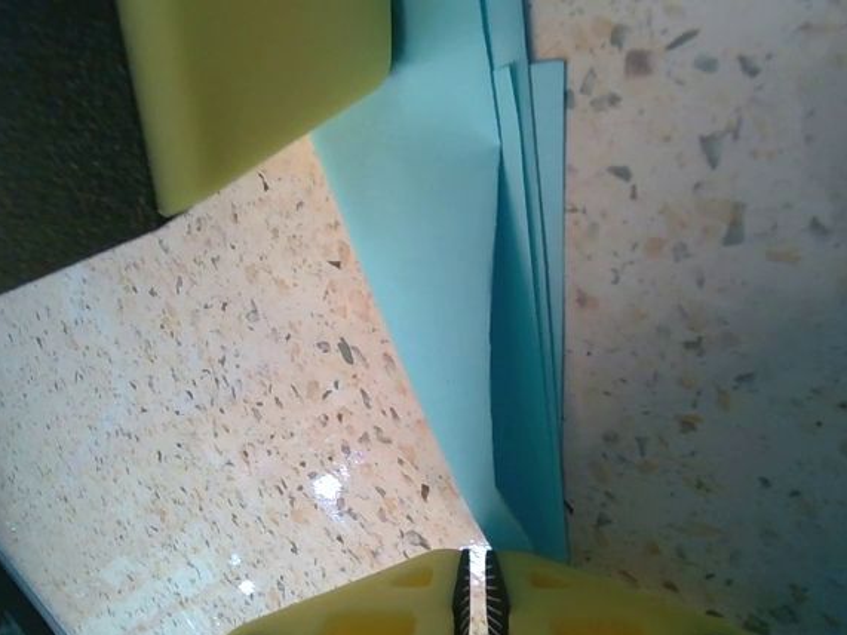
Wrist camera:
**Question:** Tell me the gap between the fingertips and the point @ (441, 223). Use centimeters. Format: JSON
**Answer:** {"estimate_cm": 5.6}

